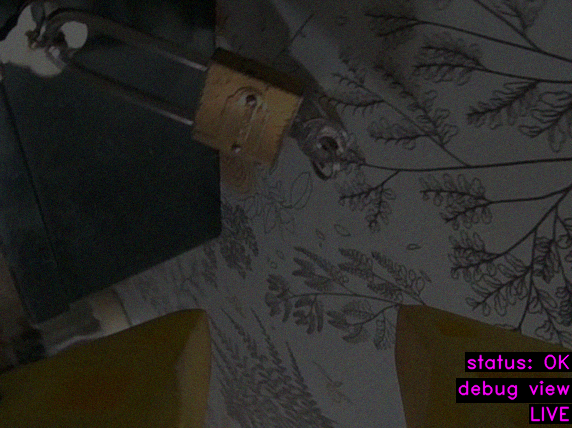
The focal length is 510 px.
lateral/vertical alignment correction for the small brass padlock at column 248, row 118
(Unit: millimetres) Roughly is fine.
14 to the left, 19 up
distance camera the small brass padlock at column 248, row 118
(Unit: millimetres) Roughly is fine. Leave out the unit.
136
